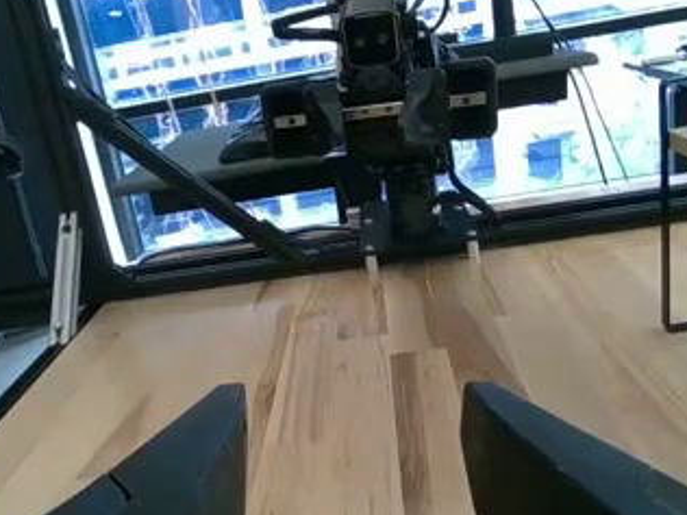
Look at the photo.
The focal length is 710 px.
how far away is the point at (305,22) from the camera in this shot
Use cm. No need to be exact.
56 cm

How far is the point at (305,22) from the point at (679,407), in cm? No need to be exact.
38 cm

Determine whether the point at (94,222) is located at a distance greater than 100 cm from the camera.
no

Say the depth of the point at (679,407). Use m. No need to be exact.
0.43 m

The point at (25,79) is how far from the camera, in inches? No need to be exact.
28 in

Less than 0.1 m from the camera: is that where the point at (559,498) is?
yes

